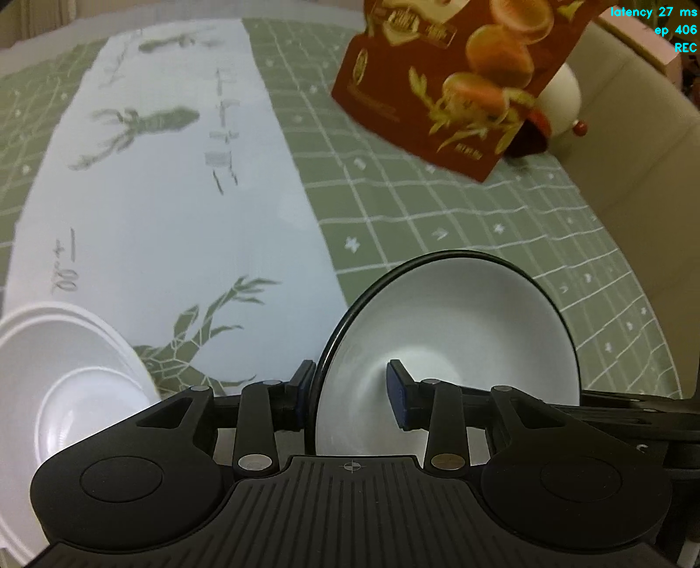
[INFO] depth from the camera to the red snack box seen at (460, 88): 31.6 centimeters.
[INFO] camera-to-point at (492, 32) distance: 25.7 centimeters.
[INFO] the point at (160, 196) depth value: 25.1 centimeters.
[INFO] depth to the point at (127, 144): 26.8 centimeters.
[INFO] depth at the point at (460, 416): 8.1 centimeters.
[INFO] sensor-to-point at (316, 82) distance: 41.8 centimeters.
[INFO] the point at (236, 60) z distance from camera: 39.8 centimeters.
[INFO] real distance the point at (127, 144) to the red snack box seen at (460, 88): 37.9 centimeters.
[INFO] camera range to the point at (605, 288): 38.5 centimeters.
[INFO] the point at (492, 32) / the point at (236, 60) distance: 37.0 centimeters.
